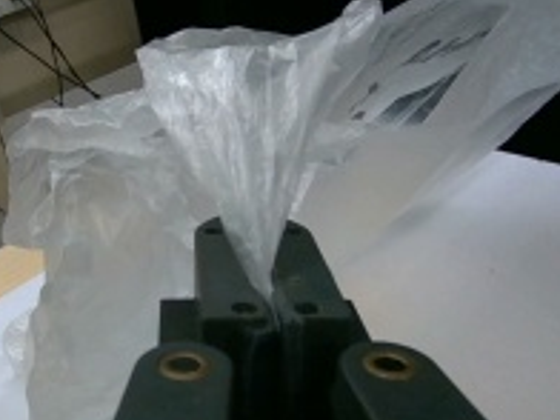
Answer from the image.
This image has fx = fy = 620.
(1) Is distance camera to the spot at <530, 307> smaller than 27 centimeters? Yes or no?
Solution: no
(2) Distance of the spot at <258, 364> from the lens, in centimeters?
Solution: It's about 8.2 centimeters away.
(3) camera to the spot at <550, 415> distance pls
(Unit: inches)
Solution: The depth is 13.7 inches.
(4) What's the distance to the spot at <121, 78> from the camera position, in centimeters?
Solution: Roughly 185.9 centimeters.
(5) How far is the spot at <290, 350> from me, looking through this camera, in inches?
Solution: I'd say 3.2 inches.
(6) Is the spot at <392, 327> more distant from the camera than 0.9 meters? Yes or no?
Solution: no
